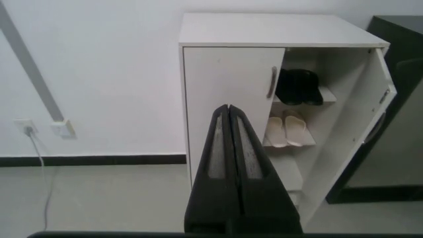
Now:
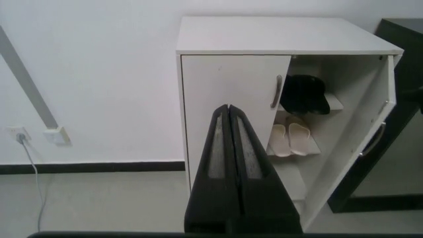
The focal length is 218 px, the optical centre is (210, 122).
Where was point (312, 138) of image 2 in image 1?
[308, 130]
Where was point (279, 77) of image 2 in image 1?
[274, 69]
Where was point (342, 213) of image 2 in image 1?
[337, 204]
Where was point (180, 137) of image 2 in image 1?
[181, 131]
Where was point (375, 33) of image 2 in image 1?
[366, 29]
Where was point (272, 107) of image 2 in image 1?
[268, 97]
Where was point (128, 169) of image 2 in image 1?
[131, 162]
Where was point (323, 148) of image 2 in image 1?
[318, 139]
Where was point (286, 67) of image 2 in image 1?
[281, 59]
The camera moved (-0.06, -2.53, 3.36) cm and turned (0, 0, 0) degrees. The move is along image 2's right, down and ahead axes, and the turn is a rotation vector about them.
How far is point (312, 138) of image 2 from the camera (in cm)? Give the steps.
Match in image 1: (308, 130)
Lens distortion: small
With the camera's turn undone = (308, 130) rotated by (0, 0, 0) degrees = (308, 130)
Shift in y = 130 - 138 = -8 px, too small to triangulate
Depth by eye ≈ 74.8 cm
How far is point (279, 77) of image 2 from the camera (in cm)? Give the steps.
Match in image 1: (274, 69)
Lens distortion: small
With the camera's turn undone = (274, 69) rotated by (0, 0, 0) degrees = (274, 69)
Shift in y = 69 - 77 = -8 px, too small to triangulate
Depth by eye ≈ 44.1 cm
